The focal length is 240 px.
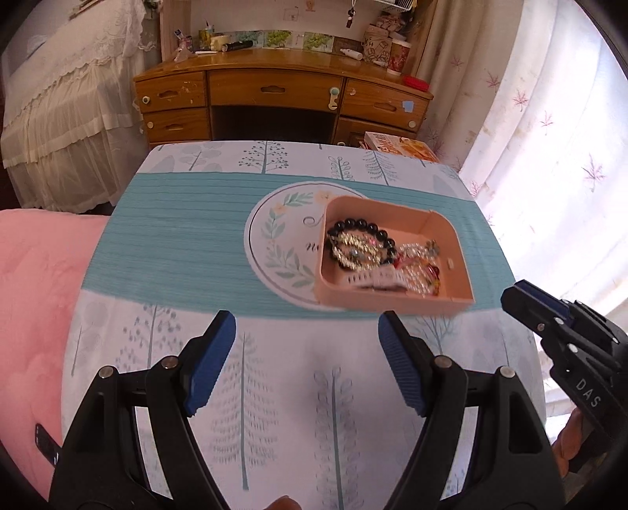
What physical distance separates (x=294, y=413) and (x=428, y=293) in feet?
0.659

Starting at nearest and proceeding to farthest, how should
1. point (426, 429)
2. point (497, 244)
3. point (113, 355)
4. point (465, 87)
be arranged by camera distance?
point (426, 429), point (113, 355), point (497, 244), point (465, 87)

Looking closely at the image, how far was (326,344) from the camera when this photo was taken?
0.737 feet

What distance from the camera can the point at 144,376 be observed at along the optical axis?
0.065m

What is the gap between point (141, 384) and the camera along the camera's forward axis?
0.061 m

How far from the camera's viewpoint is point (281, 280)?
26.2 centimetres

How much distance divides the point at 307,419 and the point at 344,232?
223 millimetres

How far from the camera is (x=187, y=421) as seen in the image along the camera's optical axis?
0.164 ft

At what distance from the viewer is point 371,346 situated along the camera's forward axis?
22.7 centimetres

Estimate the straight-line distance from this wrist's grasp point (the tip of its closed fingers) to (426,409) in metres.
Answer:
0.085

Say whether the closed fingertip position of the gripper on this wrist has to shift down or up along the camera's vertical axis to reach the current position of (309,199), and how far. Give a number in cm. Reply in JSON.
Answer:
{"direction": "up", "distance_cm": 10.2}

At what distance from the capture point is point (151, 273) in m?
0.243

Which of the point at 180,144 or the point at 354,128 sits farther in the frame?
the point at 354,128

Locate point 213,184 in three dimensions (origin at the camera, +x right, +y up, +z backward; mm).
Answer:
(-144, 95, -341)

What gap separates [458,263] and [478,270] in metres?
0.092

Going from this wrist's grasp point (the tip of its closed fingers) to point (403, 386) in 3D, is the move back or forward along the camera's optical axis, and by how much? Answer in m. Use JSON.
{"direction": "back", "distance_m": 0.054}

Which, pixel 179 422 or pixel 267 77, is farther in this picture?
pixel 267 77

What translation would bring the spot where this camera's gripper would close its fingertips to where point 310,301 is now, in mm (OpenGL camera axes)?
(2, -23, -120)

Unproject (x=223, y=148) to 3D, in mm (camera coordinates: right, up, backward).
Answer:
(-156, 181, -402)

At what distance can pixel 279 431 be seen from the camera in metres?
0.168

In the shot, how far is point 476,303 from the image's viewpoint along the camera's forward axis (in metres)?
0.269

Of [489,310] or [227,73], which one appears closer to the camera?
[489,310]

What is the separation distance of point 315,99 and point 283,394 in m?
0.871

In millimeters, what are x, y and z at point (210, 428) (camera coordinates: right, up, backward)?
(-89, -165, -160)

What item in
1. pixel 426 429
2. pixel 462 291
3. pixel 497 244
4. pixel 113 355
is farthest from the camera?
pixel 497 244

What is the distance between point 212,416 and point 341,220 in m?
0.268

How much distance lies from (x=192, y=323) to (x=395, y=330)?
204mm
